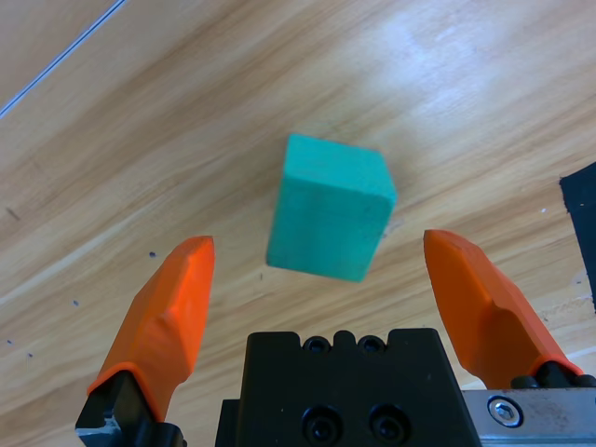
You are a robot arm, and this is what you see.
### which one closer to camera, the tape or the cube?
the cube

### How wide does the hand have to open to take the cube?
4.0cm

